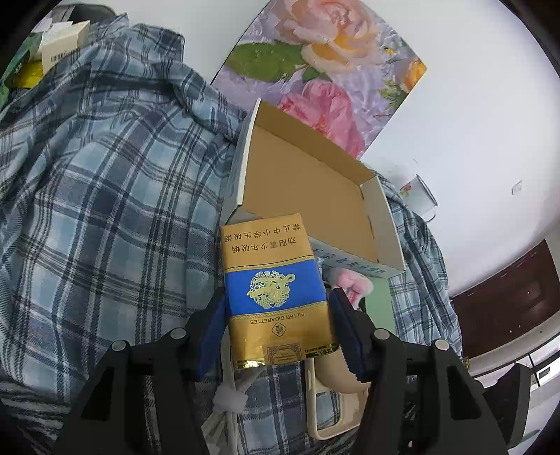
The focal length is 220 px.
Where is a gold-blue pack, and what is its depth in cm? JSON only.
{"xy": [277, 296], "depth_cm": 10.3}
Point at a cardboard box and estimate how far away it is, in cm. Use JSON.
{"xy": [286, 169], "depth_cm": 25.6}
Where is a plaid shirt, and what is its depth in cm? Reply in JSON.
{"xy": [117, 152], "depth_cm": 12.6}
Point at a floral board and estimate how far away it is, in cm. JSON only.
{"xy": [329, 62], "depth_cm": 24.8}
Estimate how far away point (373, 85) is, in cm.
27.7
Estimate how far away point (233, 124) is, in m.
0.237
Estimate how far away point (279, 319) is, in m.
0.097
